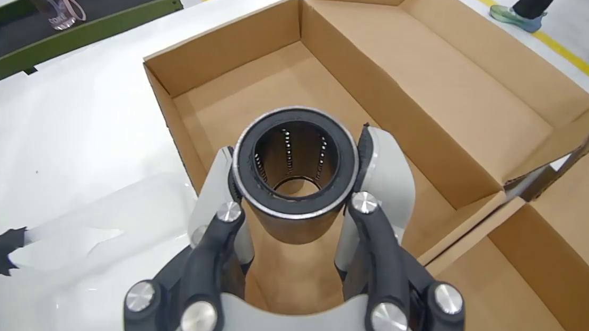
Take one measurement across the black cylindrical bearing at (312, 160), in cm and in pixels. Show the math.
True size ≈ 5.1 cm
Opposite edges: (250, 204), (350, 135)
Apparent size = √((350 - 250)² + (204 - 135)²) = 121 px
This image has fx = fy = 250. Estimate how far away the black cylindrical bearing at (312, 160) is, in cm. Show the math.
Depth = focal length · true size / apparent size = 250 · 5.1 / 121 = 10.5 cm
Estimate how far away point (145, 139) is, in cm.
31.1
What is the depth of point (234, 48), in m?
0.329
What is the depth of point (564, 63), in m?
1.135
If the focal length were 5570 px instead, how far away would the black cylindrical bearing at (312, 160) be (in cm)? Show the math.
Depth = focal length · true size / apparent size = 5570 · 5.1 / 121 = 234.8 cm
